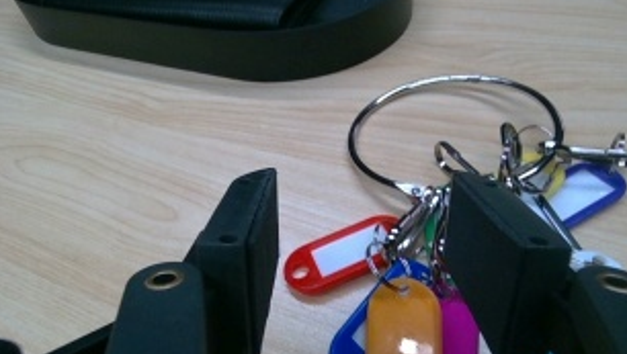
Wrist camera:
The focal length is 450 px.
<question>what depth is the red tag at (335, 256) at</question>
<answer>6.3 inches</answer>
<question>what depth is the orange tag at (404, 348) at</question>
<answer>4.8 inches</answer>
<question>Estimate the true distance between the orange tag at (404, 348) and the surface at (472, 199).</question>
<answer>2.2 inches</answer>
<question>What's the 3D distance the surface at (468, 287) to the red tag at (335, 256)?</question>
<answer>2.9 inches</answer>
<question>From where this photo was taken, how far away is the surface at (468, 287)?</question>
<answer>3.6 inches</answer>
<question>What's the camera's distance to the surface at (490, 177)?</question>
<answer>6.4 inches</answer>
